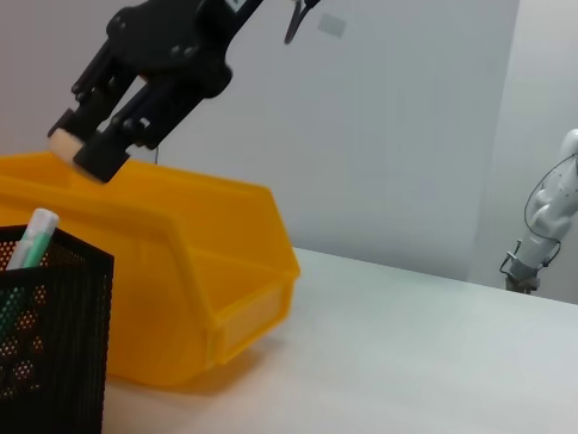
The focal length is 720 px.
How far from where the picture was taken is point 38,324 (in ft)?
1.153

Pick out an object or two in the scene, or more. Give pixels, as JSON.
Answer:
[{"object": "eraser", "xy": [61, 141]}]

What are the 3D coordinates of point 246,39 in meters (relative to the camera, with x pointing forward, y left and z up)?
(0.848, 0.050, 0.206)

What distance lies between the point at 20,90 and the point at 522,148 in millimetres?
1887

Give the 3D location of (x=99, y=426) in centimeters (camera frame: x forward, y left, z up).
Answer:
(39.3, 10.1, -11.2)

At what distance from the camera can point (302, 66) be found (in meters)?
0.840

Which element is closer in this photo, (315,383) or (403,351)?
(315,383)

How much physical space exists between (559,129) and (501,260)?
1.566 feet

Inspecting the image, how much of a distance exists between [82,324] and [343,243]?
53.1cm

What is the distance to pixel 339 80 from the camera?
83.4 centimetres

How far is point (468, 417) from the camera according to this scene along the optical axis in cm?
48.7

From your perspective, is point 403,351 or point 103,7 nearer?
point 403,351

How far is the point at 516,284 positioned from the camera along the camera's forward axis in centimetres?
199.5

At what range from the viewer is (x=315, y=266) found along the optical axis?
2.578 ft

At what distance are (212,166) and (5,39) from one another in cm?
26.6

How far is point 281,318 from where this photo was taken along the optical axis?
1.758ft

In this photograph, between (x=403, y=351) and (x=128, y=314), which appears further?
(x=403, y=351)

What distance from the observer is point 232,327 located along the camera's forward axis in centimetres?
46.3
